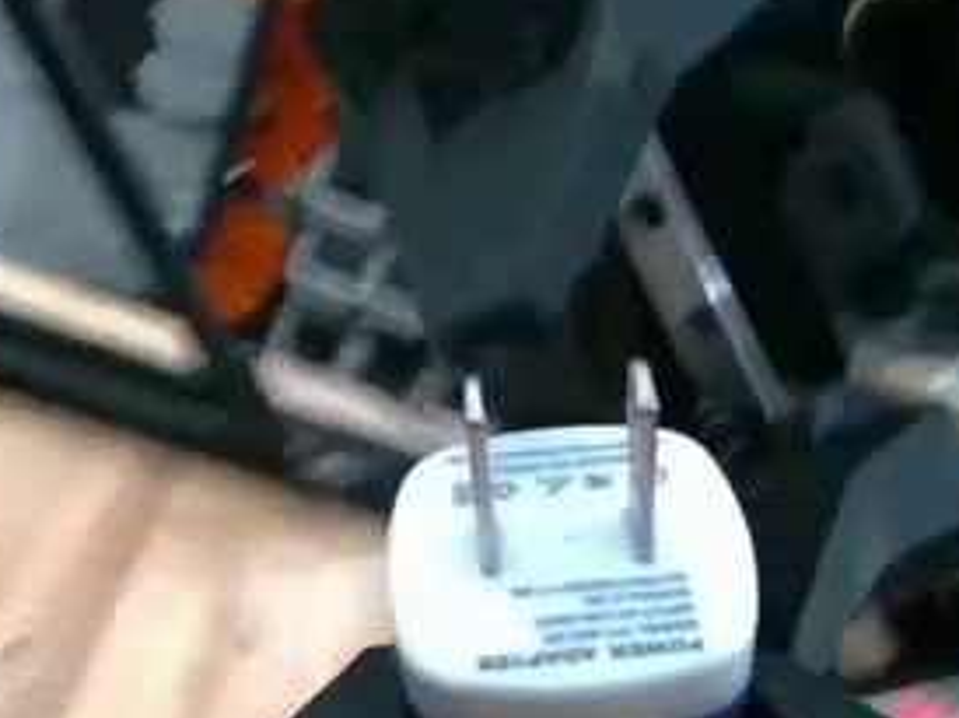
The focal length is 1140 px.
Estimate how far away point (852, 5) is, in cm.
16.9
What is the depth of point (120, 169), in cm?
53.3
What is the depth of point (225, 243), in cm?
251.6
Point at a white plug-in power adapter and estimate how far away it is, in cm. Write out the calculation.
Position in the image: (572, 551)
Endpoints: (400, 653), (755, 615)
Apparent size = √((755 − 400)² + (653 − 615)²) = 357 px
Real size ≈ 2.7 cm
Depth = focal length × real size ÷ apparent size = 1140 × 2.7 ÷ 357 = 8.6 cm
